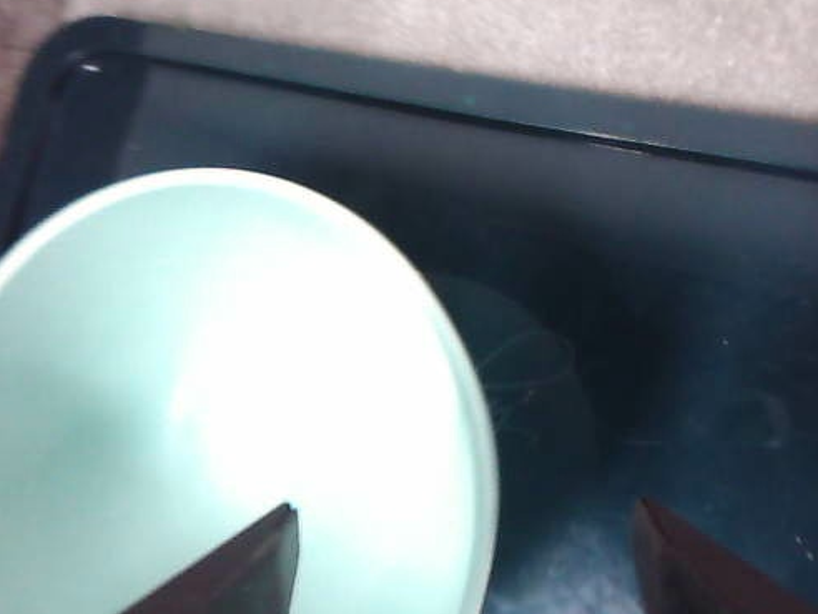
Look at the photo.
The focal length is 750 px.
[request] Could the gripper sweep through the whole left half of the photo and hit the part of the mint-green bowl at <203, 348>?
[reply] yes
[request] Where should a robot be, right or left of the dark tray at <712, 310>, to pull it away from the side edge of the picture it's nearest?
[reply] left
